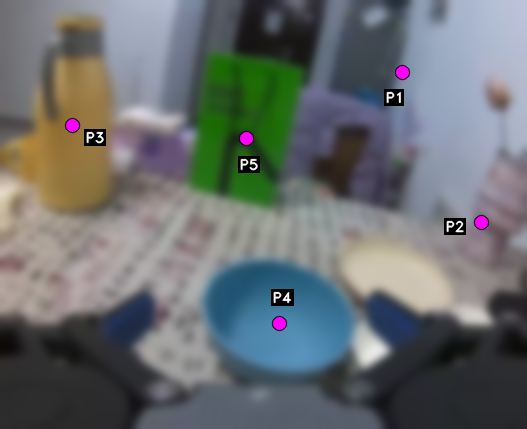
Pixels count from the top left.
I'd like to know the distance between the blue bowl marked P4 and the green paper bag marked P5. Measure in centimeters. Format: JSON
{"estimate_cm": 35.6}

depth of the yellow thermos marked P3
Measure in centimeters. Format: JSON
{"estimate_cm": 42.2}

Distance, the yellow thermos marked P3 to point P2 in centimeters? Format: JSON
{"estimate_cm": 78.6}

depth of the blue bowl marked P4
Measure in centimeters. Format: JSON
{"estimate_cm": 35.8}

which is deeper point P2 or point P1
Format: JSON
{"estimate": "point P1"}

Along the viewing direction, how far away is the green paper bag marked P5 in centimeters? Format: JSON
{"estimate_cm": 59.7}

